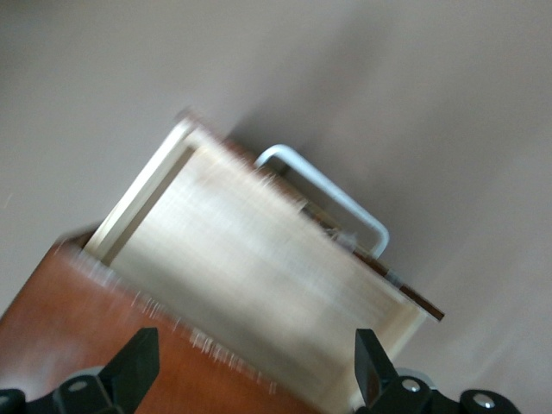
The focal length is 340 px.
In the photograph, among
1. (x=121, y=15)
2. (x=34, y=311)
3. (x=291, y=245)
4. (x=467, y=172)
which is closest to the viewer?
(x=34, y=311)

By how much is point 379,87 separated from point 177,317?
1.324 ft

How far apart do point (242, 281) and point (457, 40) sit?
0.451 meters

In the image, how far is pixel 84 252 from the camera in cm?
29.9

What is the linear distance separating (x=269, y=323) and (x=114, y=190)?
29.3 centimetres

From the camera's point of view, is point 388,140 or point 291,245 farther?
point 388,140

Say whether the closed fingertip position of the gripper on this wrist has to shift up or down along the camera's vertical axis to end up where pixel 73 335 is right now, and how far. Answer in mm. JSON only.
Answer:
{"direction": "down", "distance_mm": 46}

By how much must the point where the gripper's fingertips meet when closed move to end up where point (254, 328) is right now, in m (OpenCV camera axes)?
(-0.017, 0.074, 0.222)

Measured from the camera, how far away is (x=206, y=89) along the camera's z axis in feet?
1.540

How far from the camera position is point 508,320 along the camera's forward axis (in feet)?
1.760

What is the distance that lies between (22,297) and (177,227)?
0.150 meters

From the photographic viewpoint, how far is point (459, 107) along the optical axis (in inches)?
19.24

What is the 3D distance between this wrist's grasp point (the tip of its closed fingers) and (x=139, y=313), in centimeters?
17.0

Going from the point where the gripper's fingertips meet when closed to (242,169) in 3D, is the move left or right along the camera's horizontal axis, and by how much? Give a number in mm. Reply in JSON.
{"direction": "left", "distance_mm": 23}

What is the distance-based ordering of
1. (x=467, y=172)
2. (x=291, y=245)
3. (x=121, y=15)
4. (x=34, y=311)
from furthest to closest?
(x=467, y=172), (x=121, y=15), (x=291, y=245), (x=34, y=311)

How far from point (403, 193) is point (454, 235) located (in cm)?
10.7

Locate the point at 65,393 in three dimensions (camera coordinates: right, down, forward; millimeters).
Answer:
(-66, 56, 102)

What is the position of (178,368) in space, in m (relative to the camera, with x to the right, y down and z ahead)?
(-0.090, 0.142, 0.298)

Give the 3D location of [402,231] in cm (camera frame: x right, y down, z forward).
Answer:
(18.9, 3.2, 50.9)

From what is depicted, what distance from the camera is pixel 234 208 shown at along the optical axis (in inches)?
14.90

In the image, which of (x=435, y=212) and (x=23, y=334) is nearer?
(x=23, y=334)

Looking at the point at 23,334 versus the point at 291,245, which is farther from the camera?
the point at 291,245

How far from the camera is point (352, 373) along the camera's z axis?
1.248 feet

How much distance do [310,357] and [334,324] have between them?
4.8cm

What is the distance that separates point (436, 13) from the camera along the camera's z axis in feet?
1.542

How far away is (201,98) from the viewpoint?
0.471 meters

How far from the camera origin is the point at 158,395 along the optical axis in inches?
11.81
